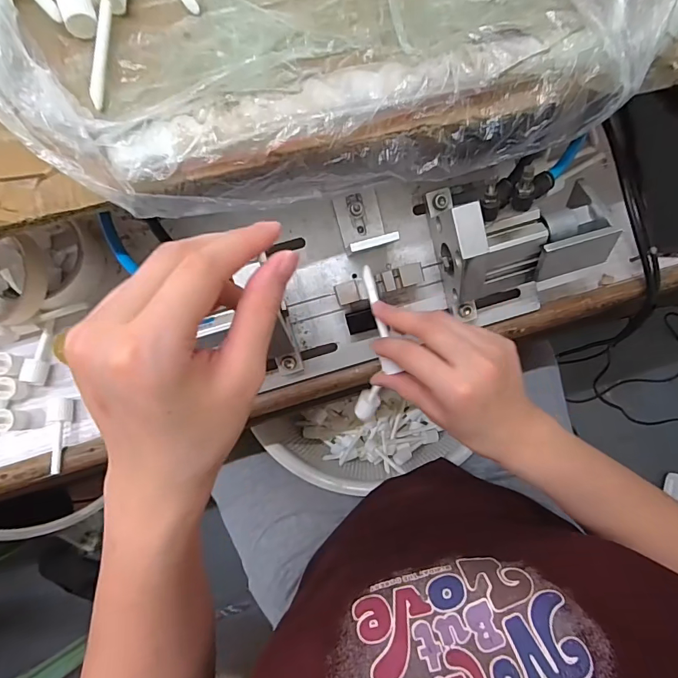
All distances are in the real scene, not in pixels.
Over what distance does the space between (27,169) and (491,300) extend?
1.118 feet

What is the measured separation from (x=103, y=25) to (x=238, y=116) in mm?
101

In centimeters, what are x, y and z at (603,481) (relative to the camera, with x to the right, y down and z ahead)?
(18.6, 10.0, 27.5)

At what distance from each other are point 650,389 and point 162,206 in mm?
1292

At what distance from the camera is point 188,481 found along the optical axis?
189 mm

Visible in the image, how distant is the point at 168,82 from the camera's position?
0.282 metres

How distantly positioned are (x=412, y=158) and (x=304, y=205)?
11.1cm

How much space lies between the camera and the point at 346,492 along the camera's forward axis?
52.5cm

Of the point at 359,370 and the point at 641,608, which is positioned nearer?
the point at 641,608

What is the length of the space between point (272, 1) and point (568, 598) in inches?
15.30

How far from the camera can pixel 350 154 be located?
10.42 inches

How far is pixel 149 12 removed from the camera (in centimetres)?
29.2

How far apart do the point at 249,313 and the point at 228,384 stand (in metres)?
0.031

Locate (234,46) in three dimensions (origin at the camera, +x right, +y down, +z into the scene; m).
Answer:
(-0.061, -0.175, 0.283)

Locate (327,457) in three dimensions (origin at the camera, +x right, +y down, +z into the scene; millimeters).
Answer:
(-13, 172, 600)

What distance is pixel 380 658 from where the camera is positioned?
0.669ft

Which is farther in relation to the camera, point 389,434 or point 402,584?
point 389,434

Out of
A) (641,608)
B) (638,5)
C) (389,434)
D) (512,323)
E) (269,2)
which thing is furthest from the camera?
(389,434)

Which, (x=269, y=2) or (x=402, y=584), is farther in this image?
(x=269, y=2)

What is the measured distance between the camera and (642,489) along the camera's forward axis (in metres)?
0.277

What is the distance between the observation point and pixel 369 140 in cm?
26.3

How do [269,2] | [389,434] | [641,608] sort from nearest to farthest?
[641,608]
[269,2]
[389,434]

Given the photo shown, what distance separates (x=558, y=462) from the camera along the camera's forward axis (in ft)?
0.933
